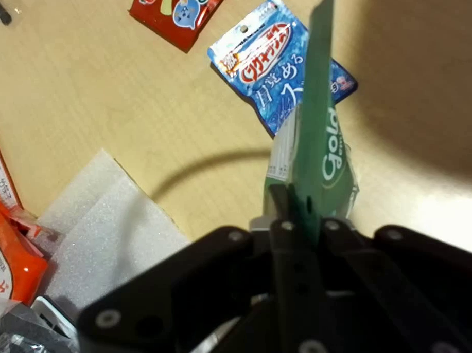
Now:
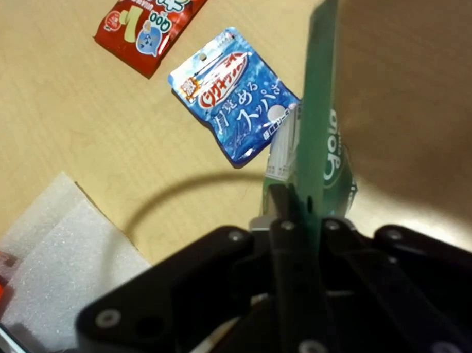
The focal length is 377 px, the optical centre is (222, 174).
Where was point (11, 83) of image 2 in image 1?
[47, 60]
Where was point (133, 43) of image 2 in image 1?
[169, 16]
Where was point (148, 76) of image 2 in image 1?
[186, 51]
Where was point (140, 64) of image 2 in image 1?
[177, 38]
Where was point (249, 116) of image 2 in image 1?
[294, 91]
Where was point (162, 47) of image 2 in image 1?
[200, 19]
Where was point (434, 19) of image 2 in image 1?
out of view
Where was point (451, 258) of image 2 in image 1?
on the gripper
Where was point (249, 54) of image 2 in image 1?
[293, 24]
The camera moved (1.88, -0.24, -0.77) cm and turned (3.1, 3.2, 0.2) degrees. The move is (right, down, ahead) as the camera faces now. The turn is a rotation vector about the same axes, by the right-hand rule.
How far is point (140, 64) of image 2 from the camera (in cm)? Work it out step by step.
Match in image 1: (177, 38)
Lens distortion: small
Without the rotation = (177, 38) rotated by (-3.1, -3.2, -0.2) degrees = (156, 60)
Shift in x = 156 - 140 = 16 px
Pixels from centre = 156 - 222 = -66 px
Depth = (focal length × move right - pixels from centre × move ahead) / shift = (377 × 1.88 - (-66) × (-0.77)) / 16 = (708.76 - 50.82) / 16 = 657.94 / 16 = 41.1 cm
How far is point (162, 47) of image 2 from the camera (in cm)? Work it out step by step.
Match in image 1: (200, 19)
Lens distortion: small
Without the rotation = (200, 19) rotated by (-3.1, -3.2, -0.2) degrees = (179, 42)
Shift in x = 179 - 162 = 17 px
Pixels from centre = 179 - 222 = -43 px
Depth = (focal length × move right - pixels from centre × move ahead) / shift = (377 × 1.88 - (-43) × (-0.77)) / 17 = (708.76 - 33.11) / 17 = 675.65 / 17 = 39.7 cm
